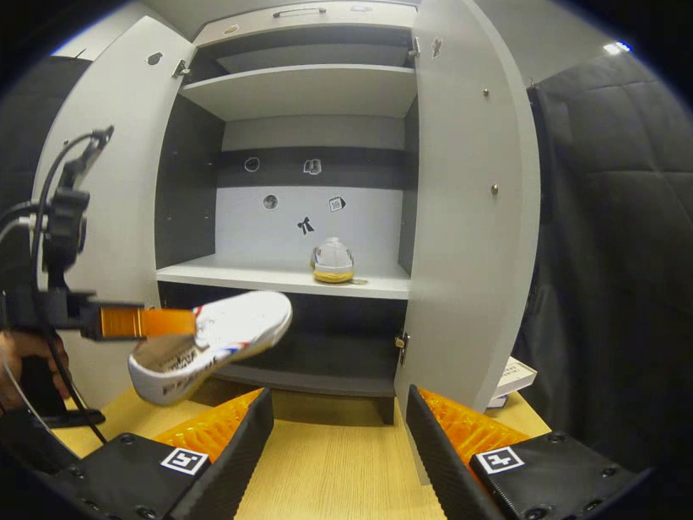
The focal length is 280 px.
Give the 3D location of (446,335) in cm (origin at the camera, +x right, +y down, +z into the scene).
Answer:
(9.7, 8.2, 24.0)

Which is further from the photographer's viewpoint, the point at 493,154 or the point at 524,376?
the point at 524,376

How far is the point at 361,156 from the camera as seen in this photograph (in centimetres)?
63.1

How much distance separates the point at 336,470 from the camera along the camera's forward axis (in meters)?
0.301

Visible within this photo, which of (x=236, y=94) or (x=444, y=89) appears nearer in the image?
(x=444, y=89)

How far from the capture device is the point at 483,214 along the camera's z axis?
189mm

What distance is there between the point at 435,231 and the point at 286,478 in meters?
0.457

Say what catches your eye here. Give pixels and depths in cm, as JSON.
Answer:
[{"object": "wooden floor", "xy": [330, 484], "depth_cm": 26.8}, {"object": "shelf shoe", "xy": [333, 261], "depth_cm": 41.4}]

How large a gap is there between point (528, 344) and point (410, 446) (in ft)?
2.737

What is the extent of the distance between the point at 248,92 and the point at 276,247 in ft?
1.462

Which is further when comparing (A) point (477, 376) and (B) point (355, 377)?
(B) point (355, 377)

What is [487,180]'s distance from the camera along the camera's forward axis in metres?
0.180

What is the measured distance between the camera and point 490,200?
0.579 ft

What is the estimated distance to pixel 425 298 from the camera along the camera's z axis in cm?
32.3

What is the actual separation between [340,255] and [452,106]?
288mm

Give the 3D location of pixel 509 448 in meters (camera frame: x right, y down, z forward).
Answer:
(0.057, 0.072, 0.057)

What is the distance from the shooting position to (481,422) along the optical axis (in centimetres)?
8.6

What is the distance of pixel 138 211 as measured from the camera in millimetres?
354
